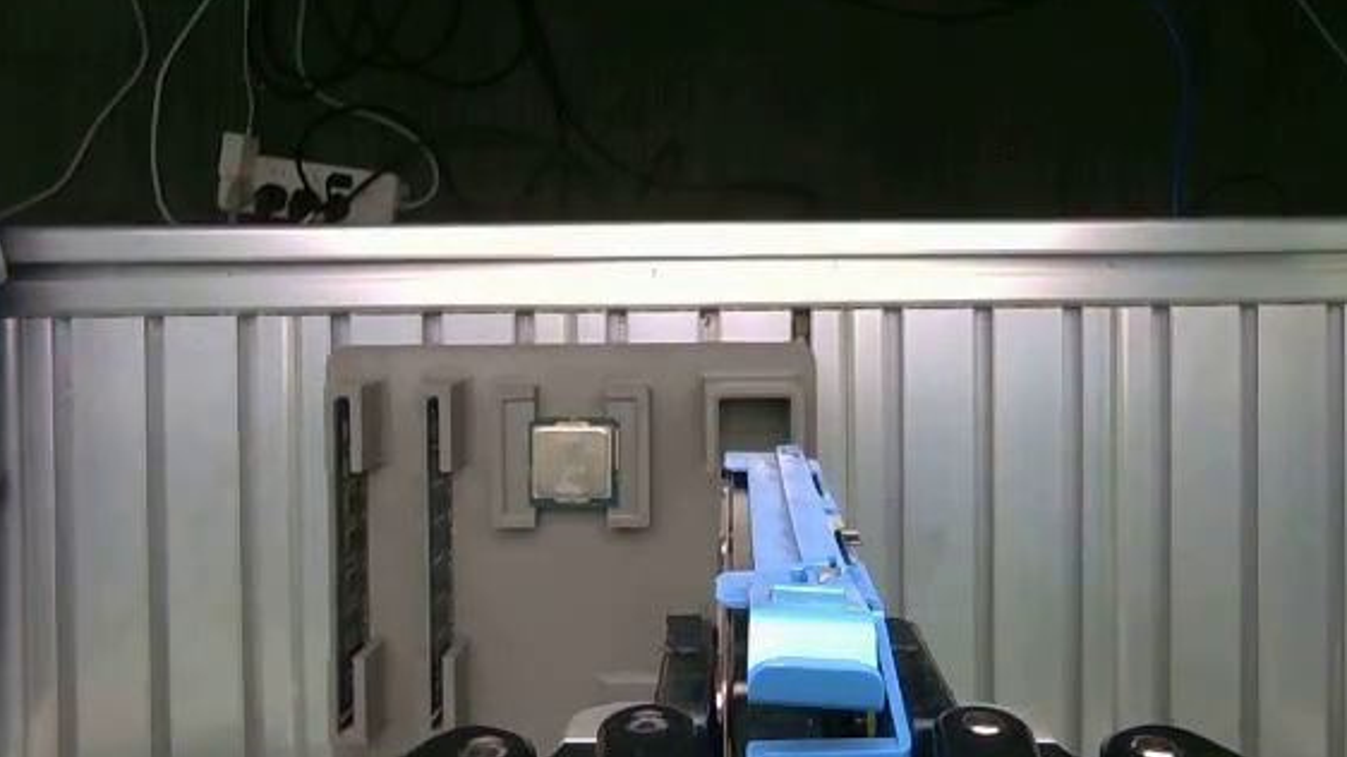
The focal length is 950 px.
> What gripper opening do I need for the processor chip at column 571, row 465, in centimetres? Leave out the unit.
3.4
> Distance from the processor chip at column 571, row 465 to the disk at column 789, row 528, in centimetres? Leave out the unit.
22.2
> Guess how far the grey fixture tray at column 578, row 602 is from the lens. Give it in centimetres. Leave out the unit.
39.7
